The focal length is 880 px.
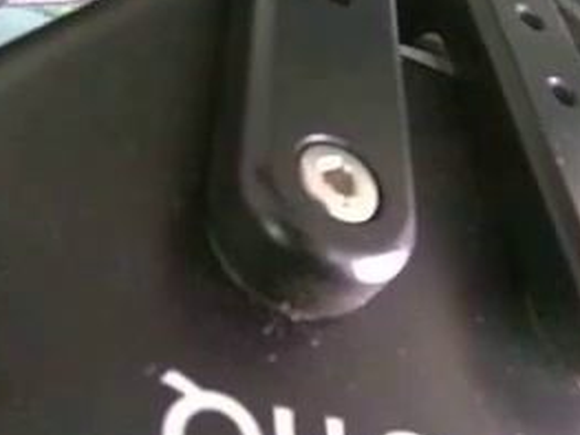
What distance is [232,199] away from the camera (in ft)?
0.235

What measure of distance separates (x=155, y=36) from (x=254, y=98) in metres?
0.017

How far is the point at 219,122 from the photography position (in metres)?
0.081

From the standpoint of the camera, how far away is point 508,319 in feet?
0.279

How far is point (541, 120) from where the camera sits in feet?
0.308

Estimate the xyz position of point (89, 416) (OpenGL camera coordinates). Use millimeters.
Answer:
(-14, -14, -61)

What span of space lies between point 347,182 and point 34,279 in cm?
2.7

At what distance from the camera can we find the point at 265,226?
6.9 cm

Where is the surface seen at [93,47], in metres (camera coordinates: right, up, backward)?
(-0.019, 0.016, -0.083)

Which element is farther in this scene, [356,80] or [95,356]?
[356,80]

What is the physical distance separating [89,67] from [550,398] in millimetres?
52

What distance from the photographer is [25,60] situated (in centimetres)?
7.8

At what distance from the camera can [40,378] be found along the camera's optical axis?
0.200 ft

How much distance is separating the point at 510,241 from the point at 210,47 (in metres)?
0.037

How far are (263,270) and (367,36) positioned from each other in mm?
32

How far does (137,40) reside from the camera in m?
0.086

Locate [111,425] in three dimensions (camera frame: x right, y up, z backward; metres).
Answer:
(-0.013, -0.015, -0.061)

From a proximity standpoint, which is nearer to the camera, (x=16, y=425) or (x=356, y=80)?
(x=16, y=425)

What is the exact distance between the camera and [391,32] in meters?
0.094

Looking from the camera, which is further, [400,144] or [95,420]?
[400,144]

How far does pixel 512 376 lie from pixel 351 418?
1.9 centimetres
